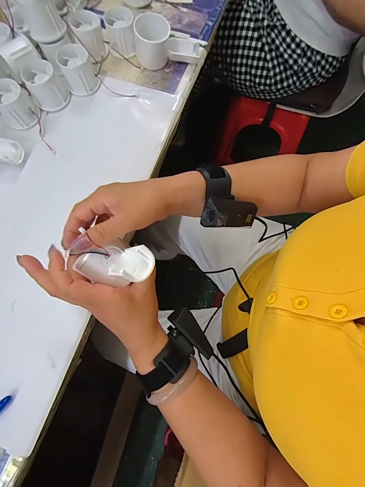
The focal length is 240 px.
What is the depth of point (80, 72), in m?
0.381
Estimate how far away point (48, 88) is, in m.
0.378
